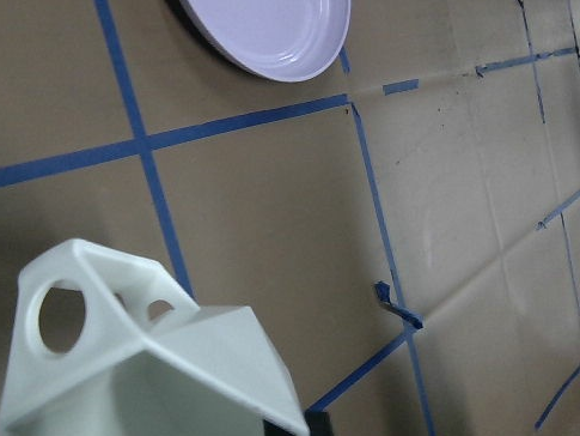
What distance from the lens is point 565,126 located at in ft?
3.169

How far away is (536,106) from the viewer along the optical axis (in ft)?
2.870

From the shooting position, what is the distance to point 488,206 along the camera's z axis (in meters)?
0.719

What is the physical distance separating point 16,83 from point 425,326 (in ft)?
1.473

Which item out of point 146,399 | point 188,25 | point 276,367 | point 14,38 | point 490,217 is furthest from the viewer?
point 490,217

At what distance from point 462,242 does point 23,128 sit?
0.506m

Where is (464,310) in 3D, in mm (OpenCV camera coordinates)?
(202, 108, 649)

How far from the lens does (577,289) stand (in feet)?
3.068

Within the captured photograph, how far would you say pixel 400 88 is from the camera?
0.591 m

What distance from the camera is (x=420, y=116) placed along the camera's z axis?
616 mm

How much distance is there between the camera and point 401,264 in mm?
561

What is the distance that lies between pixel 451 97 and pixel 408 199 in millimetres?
169

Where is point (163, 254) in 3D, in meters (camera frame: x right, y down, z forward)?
(-0.083, 0.024, 0.359)

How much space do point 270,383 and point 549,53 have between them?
3.066ft

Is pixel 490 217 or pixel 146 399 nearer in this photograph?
pixel 146 399

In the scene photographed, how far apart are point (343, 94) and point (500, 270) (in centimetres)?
35.6

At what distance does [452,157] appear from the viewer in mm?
661

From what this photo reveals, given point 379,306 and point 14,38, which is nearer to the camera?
point 14,38

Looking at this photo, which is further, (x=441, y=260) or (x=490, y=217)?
(x=490, y=217)

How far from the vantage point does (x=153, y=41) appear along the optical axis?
0.369 m

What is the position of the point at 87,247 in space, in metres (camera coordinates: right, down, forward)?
(-0.079, 0.011, 0.211)

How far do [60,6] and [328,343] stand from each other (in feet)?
1.052

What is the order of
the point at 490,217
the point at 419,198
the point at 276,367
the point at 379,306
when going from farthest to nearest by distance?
1. the point at 490,217
2. the point at 419,198
3. the point at 379,306
4. the point at 276,367
